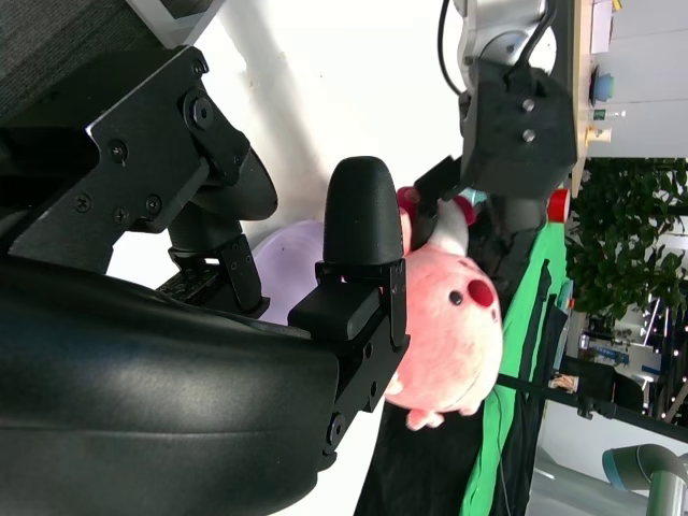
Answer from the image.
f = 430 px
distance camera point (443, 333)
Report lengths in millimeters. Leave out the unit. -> 317
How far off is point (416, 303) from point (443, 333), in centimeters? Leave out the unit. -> 3.0
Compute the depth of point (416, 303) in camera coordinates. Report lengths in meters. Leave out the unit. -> 0.317
